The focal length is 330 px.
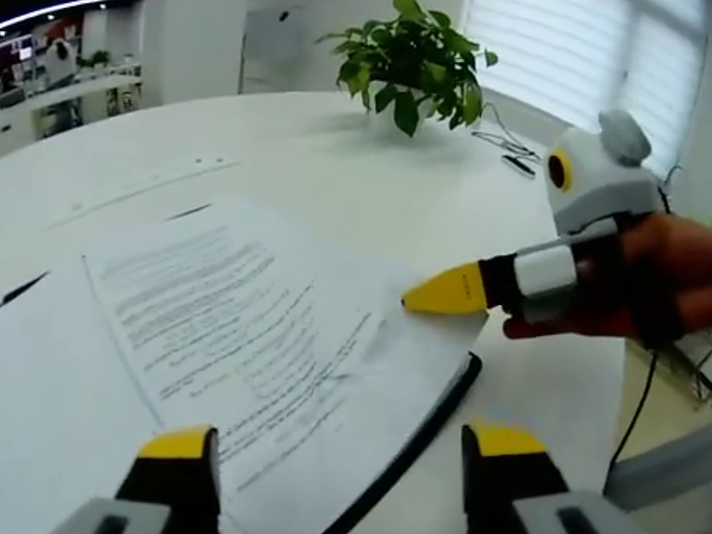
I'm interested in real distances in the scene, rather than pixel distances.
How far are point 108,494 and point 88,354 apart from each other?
101 millimetres

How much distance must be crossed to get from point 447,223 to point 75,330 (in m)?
0.419

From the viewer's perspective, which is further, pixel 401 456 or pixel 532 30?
pixel 532 30

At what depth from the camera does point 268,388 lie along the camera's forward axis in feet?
0.589

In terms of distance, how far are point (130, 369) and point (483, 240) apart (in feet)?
1.308

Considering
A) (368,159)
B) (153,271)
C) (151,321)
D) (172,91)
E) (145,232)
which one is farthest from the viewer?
(172,91)

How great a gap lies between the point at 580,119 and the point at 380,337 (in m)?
2.281

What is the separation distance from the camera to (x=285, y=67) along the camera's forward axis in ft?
9.111

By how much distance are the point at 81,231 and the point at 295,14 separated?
3.166m

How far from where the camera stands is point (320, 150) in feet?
1.850

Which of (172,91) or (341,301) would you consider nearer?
(341,301)

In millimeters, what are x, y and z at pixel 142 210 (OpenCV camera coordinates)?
(-248, -68, 322)

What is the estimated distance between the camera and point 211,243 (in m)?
0.279

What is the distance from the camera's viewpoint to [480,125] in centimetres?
130.3

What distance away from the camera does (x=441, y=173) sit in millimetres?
585

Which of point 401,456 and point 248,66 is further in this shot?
point 248,66

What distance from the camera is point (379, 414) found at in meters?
0.178

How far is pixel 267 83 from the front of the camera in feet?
9.817

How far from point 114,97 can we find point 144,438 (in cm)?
517.9

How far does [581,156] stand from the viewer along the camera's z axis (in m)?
0.158

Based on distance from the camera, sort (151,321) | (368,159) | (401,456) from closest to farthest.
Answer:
(401,456), (151,321), (368,159)

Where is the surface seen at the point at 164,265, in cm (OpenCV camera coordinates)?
(-16.1, -0.3, 24.4)

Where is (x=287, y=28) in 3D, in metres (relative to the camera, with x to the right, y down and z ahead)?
(-0.621, -2.302, 2.501)
